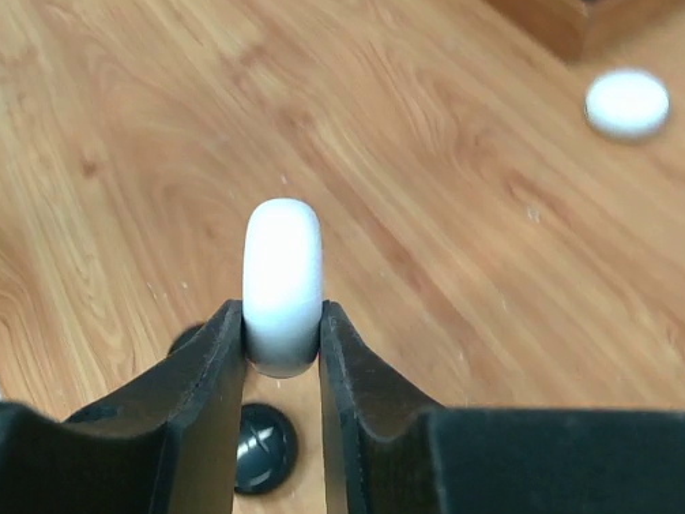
Query: The point at 268,38 is less than 20 centimeters from camera, true? (Y/N)
Result: N.
Query: Camera distance of the point at 595,325? Report lengths in centimetres.
Result: 30.7 centimeters.
Query: Relative to the camera, is the point at 177,97 farther off than the white case located at 283,284? (Y/N)
Result: Y.
Query: How far is the point at 545,282 from me, looking through this camera? Report lengths in centimetres.
Result: 32.2 centimeters.
Query: the depth at the point at 480,372? Report lengths in centimetres.
Result: 30.2 centimeters.
